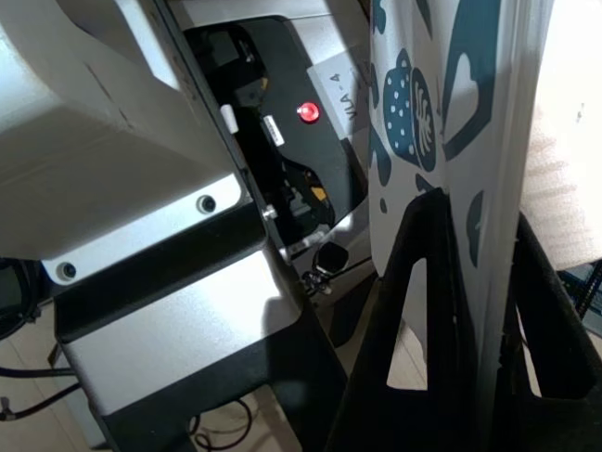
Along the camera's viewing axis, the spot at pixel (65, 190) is 26.0 centimeters out.
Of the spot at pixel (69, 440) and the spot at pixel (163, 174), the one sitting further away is the spot at pixel (69, 440).
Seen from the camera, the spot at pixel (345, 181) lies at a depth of 82.9 centimeters.
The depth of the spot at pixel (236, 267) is 38.8 centimeters.
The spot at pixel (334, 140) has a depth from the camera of 82.9 centimeters.
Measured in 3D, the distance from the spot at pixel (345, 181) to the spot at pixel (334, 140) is 5.8 centimeters.
